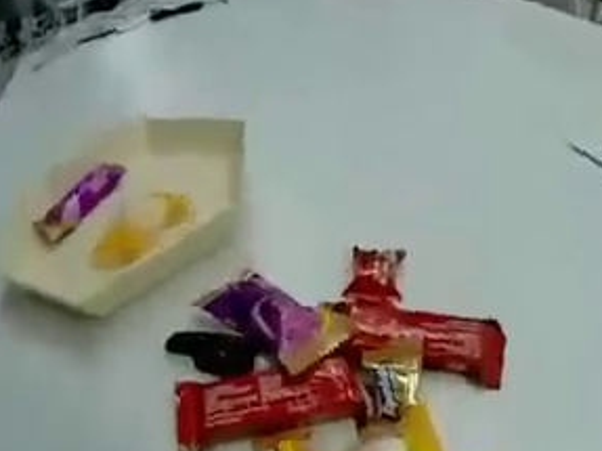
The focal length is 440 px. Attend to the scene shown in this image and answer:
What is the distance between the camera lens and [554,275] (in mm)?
229

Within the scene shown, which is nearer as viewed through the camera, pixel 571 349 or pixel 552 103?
pixel 571 349

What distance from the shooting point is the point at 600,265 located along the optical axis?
0.756ft

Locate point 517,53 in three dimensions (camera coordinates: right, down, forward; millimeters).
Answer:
(290, -260, 547)

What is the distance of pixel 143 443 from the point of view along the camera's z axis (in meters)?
0.186

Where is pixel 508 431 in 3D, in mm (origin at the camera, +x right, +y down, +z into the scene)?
(90, 88, 163)

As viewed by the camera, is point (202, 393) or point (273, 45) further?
point (273, 45)

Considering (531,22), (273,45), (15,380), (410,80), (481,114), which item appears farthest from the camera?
(531,22)

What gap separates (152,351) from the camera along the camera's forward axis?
0.751 feet

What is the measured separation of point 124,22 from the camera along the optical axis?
110.3 centimetres

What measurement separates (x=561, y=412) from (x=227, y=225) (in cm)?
21.1

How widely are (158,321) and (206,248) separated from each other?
0.055 meters

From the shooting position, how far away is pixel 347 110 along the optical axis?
0.420 metres

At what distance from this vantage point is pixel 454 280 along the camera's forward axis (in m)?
0.237

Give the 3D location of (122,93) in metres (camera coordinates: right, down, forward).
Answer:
(-0.258, -0.198, 0.586)

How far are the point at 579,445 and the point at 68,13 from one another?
6026mm

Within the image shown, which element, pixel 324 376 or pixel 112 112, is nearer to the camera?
pixel 324 376

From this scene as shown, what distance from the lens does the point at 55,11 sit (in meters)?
4.631

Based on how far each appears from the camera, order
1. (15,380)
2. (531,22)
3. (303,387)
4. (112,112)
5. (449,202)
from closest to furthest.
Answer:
1. (303,387)
2. (15,380)
3. (449,202)
4. (112,112)
5. (531,22)

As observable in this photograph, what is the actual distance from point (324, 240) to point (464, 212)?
0.312 feet

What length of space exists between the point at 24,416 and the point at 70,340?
0.184 ft

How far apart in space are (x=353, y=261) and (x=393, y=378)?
0.285ft

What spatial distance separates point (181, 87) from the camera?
1.801ft
